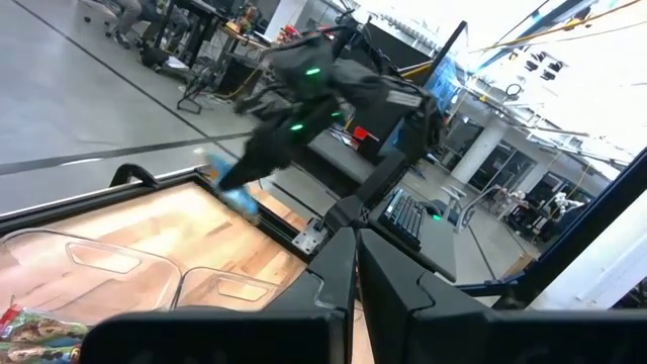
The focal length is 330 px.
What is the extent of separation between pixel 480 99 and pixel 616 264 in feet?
8.311

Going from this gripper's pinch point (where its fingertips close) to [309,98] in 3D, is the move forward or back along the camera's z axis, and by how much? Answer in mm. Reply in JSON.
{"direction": "forward", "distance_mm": 329}

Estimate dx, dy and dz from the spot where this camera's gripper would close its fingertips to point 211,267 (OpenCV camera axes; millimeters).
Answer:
(-214, 127, 469)

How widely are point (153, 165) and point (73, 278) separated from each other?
6.786 ft

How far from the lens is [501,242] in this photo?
469.2 cm

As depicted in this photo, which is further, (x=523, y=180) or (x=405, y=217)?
(x=523, y=180)

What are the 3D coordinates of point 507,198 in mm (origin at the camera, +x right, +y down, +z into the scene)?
(2609, 196, 4676)

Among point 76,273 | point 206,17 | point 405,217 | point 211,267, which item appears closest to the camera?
point 76,273

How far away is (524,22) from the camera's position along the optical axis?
3894mm

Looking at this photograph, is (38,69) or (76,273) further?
(38,69)

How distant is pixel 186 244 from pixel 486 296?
1.965ft

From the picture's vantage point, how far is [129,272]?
479mm

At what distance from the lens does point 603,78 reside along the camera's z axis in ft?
13.117

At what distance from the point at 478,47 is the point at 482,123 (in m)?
1.061

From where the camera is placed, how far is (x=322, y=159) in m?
1.065

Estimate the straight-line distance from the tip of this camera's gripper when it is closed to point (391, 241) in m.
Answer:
0.925

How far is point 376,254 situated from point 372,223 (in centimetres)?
94.4

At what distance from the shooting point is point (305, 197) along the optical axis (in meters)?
3.234

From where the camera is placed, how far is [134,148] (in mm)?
2341

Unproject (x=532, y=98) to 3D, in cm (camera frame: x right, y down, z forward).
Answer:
(277.8, -116.7, 437.7)

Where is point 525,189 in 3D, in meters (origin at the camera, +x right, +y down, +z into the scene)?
(2.800, 0.064, 4.579)

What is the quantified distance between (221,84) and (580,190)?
16.020ft

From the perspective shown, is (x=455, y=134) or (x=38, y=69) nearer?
(x=38, y=69)

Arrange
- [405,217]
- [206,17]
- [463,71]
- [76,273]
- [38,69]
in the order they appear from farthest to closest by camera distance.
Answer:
[206,17] → [38,69] → [463,71] → [405,217] → [76,273]

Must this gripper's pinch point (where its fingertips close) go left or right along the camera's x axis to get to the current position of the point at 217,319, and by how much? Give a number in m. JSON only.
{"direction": "left", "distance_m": 0.022}

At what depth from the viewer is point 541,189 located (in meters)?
4.505

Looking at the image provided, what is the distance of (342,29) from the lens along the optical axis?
100.9 cm
